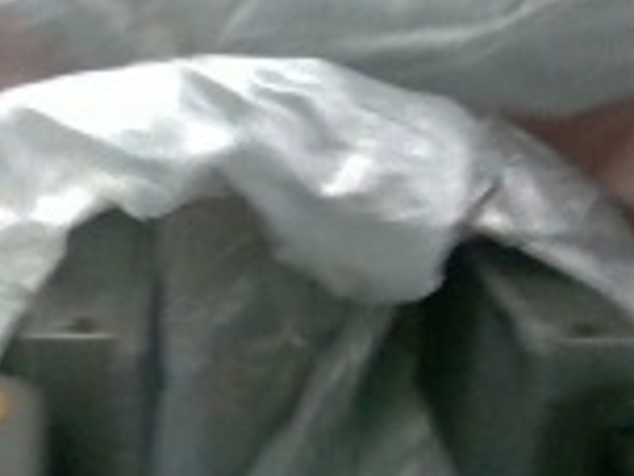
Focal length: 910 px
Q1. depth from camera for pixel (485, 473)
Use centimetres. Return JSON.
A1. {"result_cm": 9}

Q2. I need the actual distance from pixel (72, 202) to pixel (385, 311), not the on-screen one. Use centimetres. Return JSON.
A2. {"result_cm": 4}

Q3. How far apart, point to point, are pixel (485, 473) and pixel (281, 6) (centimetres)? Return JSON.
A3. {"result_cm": 5}

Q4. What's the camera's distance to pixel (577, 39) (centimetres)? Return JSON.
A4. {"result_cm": 10}

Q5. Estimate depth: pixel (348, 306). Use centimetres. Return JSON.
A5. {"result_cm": 11}

